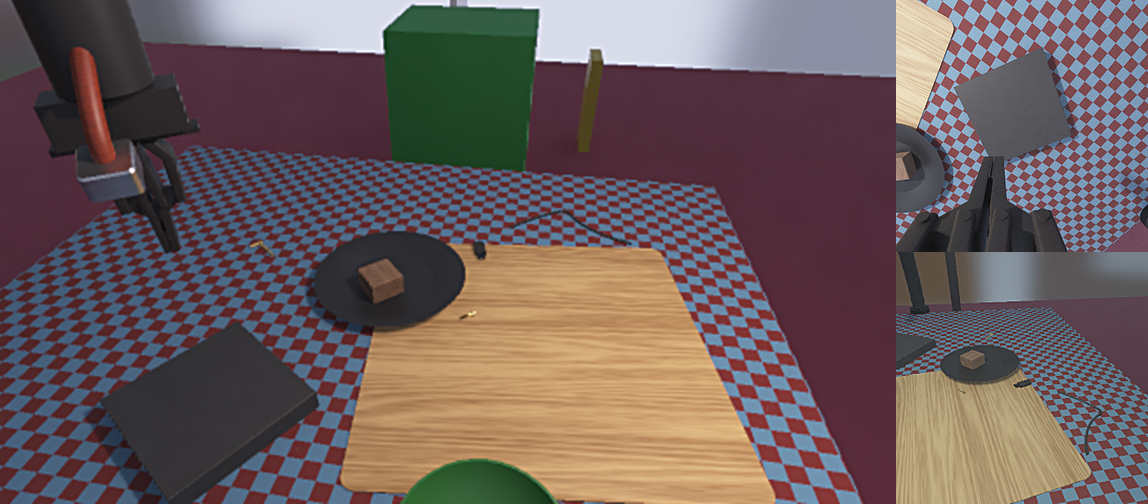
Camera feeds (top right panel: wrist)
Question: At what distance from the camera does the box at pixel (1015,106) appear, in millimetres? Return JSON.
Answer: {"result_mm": 309}

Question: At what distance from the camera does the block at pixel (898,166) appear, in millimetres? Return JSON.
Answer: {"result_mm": 312}

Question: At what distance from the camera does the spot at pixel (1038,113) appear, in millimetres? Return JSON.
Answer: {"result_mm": 317}

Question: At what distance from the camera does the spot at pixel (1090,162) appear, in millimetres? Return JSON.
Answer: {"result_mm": 392}

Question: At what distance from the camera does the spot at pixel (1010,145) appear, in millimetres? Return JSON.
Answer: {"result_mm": 331}

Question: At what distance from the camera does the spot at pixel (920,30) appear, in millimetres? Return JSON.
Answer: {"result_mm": 278}

